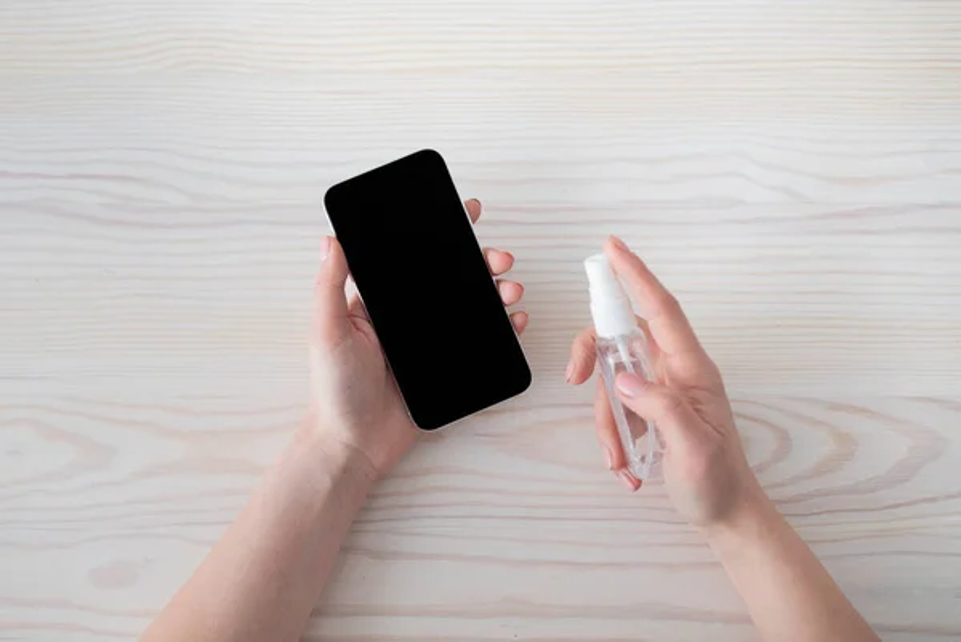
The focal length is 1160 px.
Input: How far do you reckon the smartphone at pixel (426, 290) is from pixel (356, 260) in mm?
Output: 44
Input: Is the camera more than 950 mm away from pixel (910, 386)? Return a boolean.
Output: false
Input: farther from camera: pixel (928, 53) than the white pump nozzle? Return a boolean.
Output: true
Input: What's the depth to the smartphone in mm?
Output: 666
